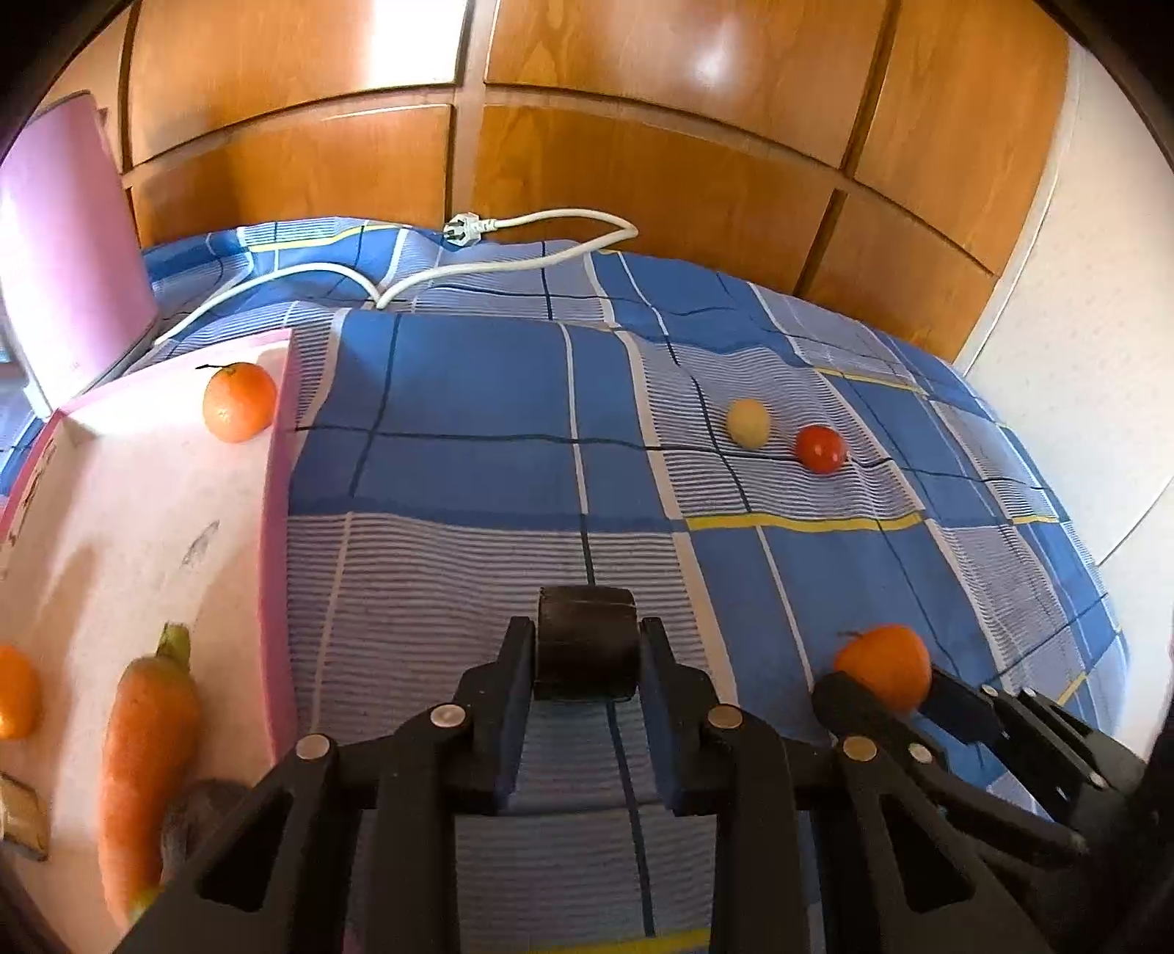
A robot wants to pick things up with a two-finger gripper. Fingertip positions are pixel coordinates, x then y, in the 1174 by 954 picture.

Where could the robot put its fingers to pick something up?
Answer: [[726, 396], [759, 474]]

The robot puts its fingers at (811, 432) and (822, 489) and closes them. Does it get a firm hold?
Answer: Yes

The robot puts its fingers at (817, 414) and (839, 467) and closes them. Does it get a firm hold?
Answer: No

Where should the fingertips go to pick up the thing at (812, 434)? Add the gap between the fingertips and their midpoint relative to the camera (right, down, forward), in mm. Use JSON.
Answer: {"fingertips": [[789, 428], [841, 489]], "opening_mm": 51, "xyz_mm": [133, -31, 233]}

